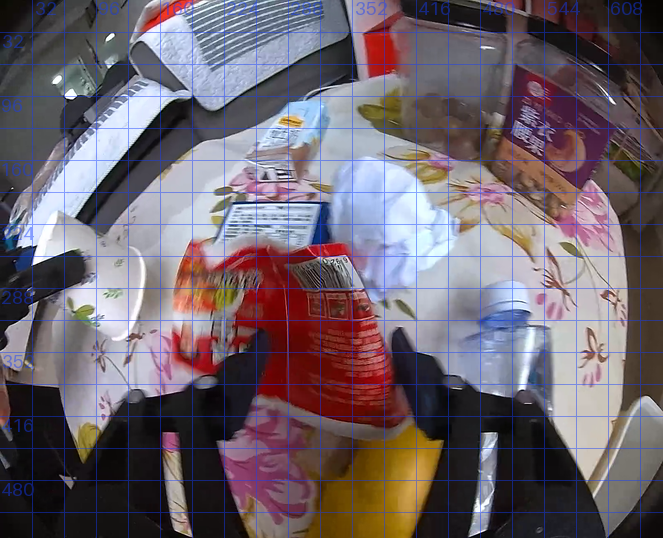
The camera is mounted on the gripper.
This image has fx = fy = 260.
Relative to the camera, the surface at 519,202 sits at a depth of 175mm.
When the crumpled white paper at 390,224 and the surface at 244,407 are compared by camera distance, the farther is the crumpled white paper at 390,224.
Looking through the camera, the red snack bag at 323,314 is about 99mm away.
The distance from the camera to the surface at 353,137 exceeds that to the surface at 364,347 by 162mm.
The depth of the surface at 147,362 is 169mm.
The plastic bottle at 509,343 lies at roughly 105mm from the camera.
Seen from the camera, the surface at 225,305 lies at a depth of 119mm.
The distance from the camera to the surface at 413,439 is 108mm.
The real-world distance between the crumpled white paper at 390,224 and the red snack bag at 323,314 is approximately 56mm.
